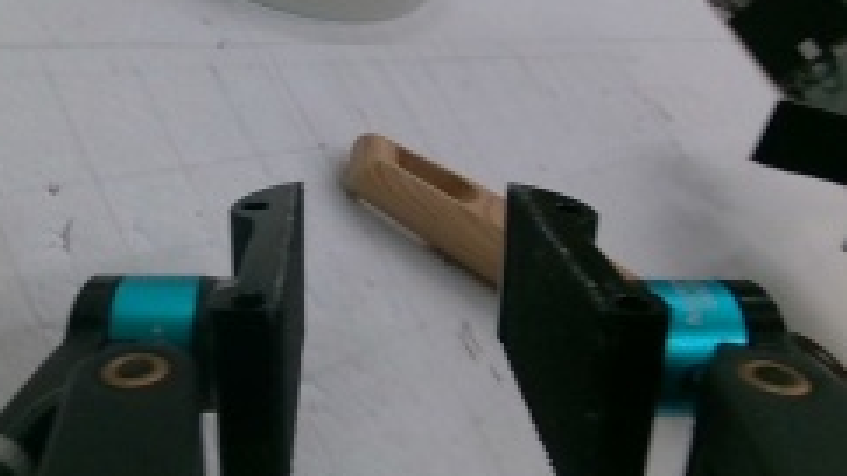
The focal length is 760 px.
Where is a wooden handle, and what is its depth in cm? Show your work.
Pixel: (439, 204)
Edge pixels: (415, 232), (452, 173)
Size in pixels = √((452 - 415)² + (232 - 173)²) = 70 px
Actual size ≈ 1.7 cm
Depth = focal length · actual size / size in pixels = 760 · 1.7 / 70 = 18.5 cm
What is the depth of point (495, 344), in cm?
17.8
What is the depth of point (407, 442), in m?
0.15
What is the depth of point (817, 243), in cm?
35.7
